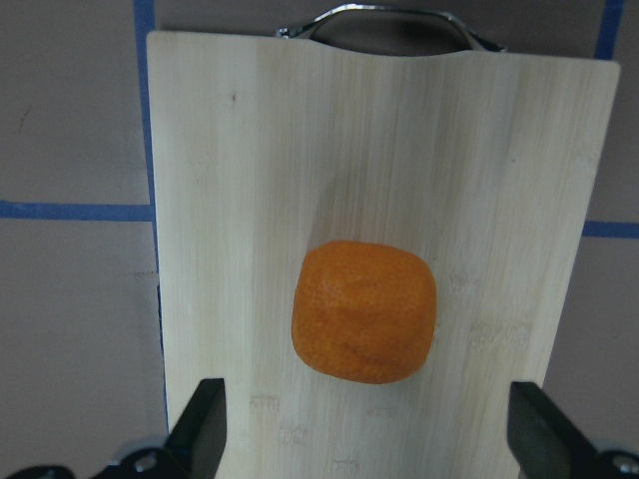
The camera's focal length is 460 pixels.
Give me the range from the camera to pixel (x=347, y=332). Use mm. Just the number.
199
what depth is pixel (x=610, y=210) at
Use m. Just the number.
0.264
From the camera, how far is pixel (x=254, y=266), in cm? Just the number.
25.7
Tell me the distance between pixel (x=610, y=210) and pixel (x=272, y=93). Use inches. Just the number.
7.9
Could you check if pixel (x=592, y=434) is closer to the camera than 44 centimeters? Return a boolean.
true
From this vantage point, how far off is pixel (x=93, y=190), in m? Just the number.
0.255
